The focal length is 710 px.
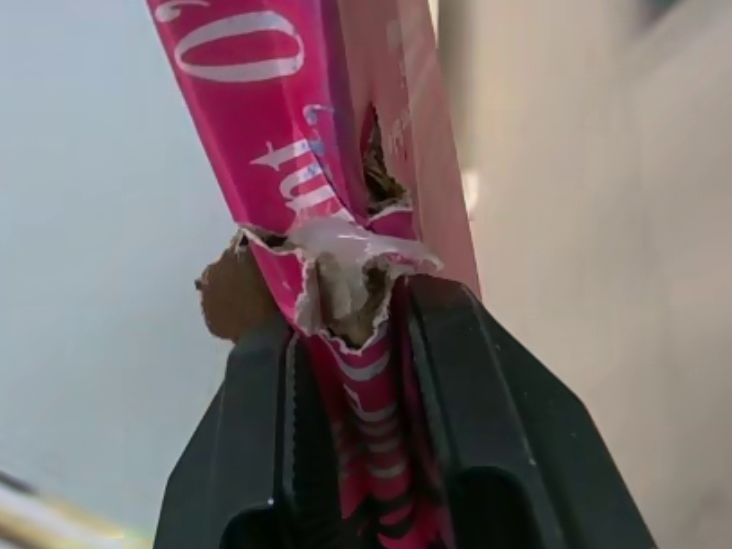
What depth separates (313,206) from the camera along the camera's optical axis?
7.4cm

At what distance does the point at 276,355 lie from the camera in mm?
74

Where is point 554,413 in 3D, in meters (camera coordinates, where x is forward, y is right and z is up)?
(0.069, 0.018, -0.013)

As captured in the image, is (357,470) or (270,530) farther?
(357,470)

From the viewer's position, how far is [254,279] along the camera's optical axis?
0.082m

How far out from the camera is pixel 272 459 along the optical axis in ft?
0.214

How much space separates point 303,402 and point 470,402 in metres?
0.017

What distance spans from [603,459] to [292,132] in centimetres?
4.3

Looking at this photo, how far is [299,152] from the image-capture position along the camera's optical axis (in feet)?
0.239

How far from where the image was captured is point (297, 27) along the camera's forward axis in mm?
70

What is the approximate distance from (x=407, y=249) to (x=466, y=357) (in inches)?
0.54

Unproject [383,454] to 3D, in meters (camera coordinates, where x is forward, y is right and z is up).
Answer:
(0.083, 0.002, -0.021)

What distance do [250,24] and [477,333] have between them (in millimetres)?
38

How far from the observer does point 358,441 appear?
8.2cm

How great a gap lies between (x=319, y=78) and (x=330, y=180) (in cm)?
1.0

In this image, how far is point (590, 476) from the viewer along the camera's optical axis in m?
0.065

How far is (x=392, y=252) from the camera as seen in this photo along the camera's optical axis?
0.076m

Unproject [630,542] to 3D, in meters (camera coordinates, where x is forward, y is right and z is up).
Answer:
(0.062, 0.022, -0.023)
